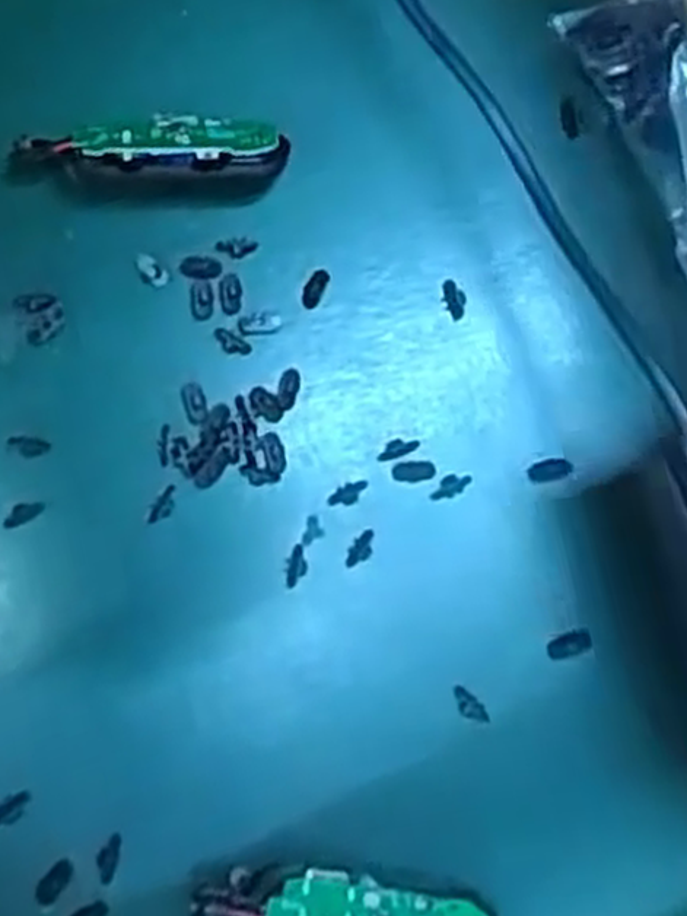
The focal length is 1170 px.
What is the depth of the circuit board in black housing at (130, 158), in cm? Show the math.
Edge pixels: (5, 158), (289, 156)
Physical size ≈ 6.1 cm
Size in the image = √((289 - 5)² + (158 - 156)²) = 284 px
Distance from the camera = focal length · physical size / size in the image = 1170 · 6.1 / 284 = 25.1 cm
